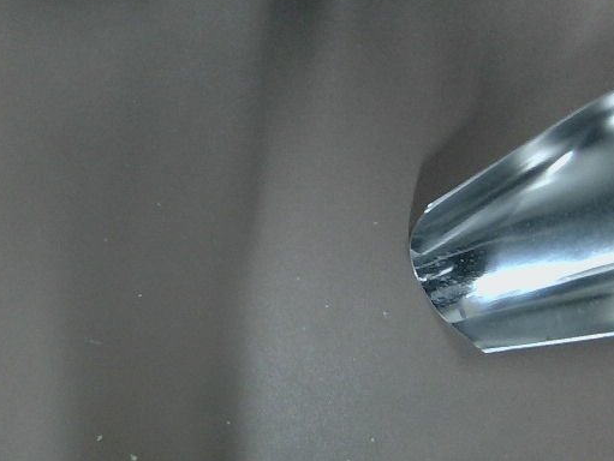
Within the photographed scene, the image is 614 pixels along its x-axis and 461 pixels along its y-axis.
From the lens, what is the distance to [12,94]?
0.248 m

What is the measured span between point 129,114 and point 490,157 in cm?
16.2

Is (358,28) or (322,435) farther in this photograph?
(322,435)

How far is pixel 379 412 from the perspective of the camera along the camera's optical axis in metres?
0.267

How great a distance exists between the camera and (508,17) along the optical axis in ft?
0.783

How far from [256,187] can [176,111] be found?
0.049 m

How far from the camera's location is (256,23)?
24.1 centimetres

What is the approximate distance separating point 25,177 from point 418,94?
0.596 feet

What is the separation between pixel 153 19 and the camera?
0.242 m

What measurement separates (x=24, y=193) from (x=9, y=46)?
2.58 inches

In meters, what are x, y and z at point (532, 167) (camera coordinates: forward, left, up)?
(0.227, -0.091, 0.025)

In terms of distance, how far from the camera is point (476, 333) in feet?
0.813

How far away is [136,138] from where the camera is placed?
25.0cm

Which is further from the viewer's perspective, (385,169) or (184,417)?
(184,417)

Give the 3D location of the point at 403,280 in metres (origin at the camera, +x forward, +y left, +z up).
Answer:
(0.257, -0.044, -0.023)

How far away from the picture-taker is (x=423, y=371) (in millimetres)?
263

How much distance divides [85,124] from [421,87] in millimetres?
150

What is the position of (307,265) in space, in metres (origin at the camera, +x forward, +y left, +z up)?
(0.257, 0.000, -0.016)

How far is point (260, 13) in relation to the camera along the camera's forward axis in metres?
0.240

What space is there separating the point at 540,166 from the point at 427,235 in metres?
0.053
